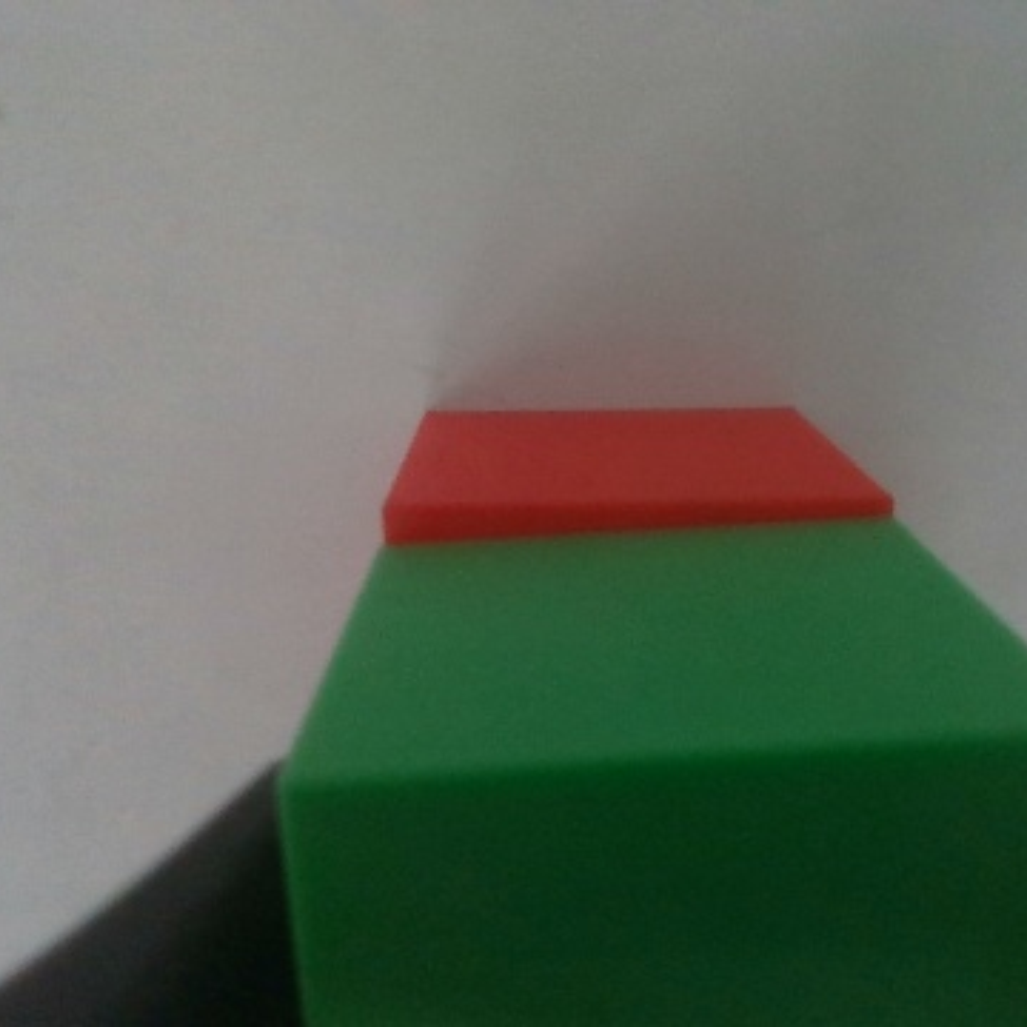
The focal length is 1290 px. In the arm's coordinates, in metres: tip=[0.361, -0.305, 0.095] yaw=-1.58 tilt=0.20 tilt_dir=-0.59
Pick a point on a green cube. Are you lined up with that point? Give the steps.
Green cube: at (691, 780)
Going straight down, the gripper lands at: (640, 657)
Error right in the picture ≈ -0.005 m, ignoring height (the point only appears right of the landing spot because of the viewpoint)
Error up in the picture ≈ 0.020 m, ignoring height (the point only appears below the landing spot because of the viewpoint)
Picture right, in the arm's axes = (cos(yaw), sin(yaw)) = (cos(-1.58), sin(-1.58)) = (-0.009, -1.000)
Picture up, in the arm's axes = (-sin(yaw), cos(yaw)) = (1.000, -0.009)
Move = error right * picture right + error up * picture up = -0.005 * (-0.009, -1.000) + 0.020 * (1.000, -0.009) = (0.020, 0.005) m
Goal = tip + move = (0.361, -0.305) + (0.020, 0.005) = (0.381, -0.300) m
Length of the move = sqrt(0.020^2 + 0.005^2) = 0.021 m
Lined up (within 0.02 m)? 0.021 >= 0.02, so no
